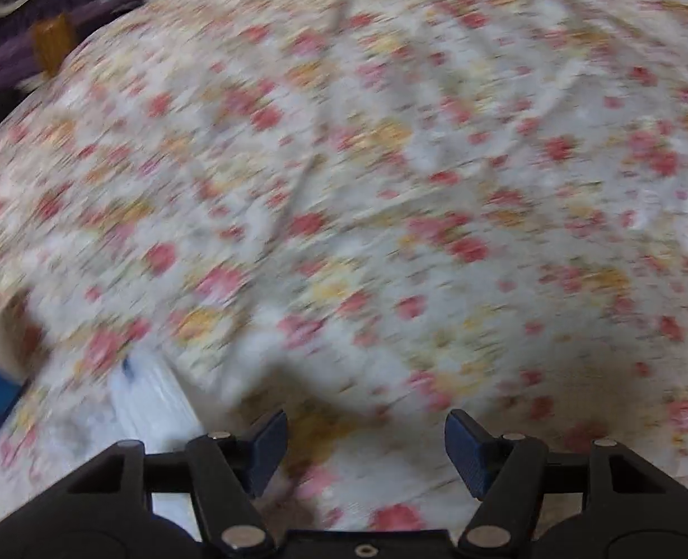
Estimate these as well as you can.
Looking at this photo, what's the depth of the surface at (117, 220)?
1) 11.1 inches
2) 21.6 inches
1)
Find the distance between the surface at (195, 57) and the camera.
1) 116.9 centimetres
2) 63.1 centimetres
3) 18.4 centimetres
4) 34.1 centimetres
4)
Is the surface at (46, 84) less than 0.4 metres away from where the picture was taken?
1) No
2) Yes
1)
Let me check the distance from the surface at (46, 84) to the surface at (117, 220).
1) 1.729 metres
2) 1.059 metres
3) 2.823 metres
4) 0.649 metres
4)
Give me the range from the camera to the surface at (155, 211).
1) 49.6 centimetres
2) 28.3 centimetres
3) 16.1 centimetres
2)
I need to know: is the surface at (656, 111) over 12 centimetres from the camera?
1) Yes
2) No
1)
